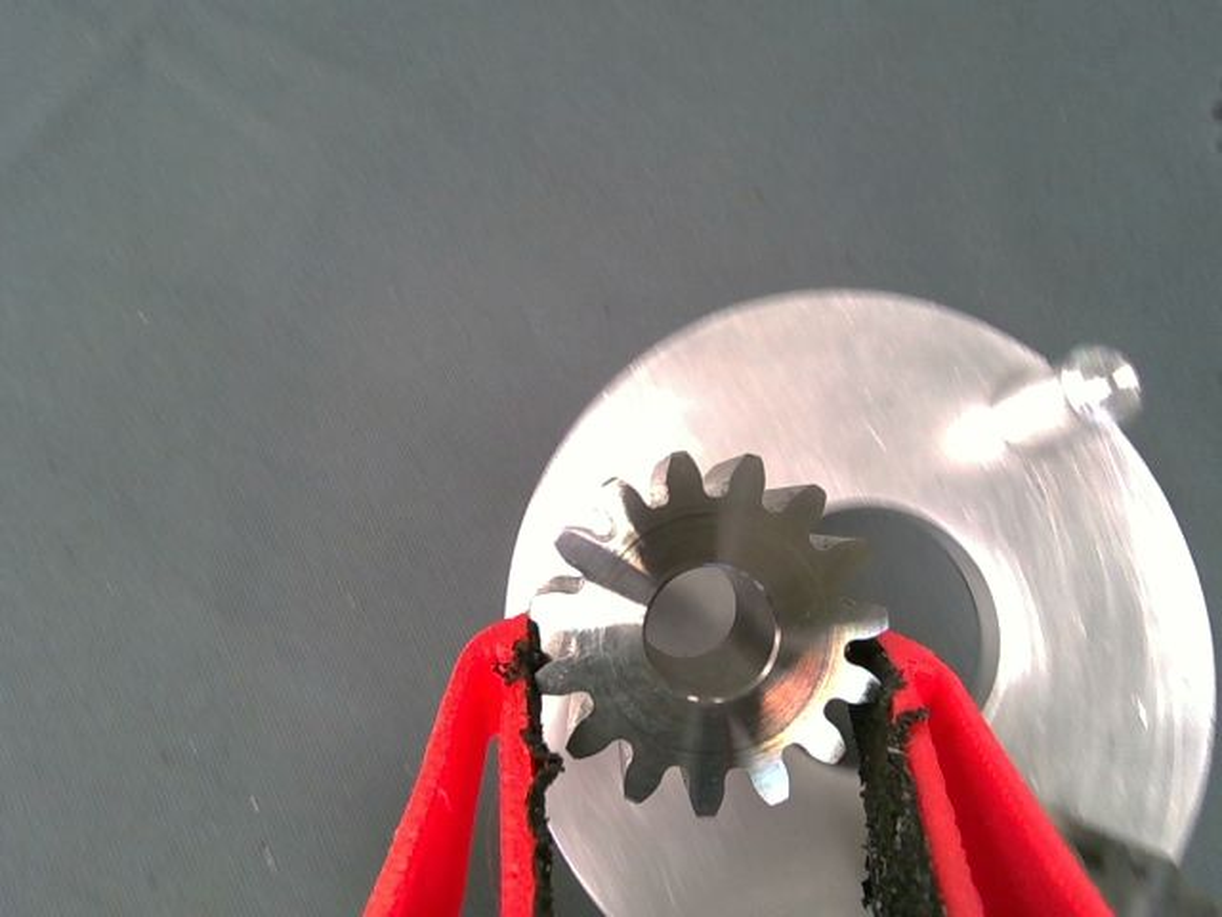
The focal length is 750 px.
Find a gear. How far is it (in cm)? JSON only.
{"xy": [722, 707], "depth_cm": 8.3}
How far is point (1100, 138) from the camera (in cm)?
16.4
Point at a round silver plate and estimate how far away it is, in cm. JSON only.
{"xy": [863, 396], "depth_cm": 13.9}
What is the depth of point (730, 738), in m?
0.083
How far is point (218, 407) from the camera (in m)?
0.135
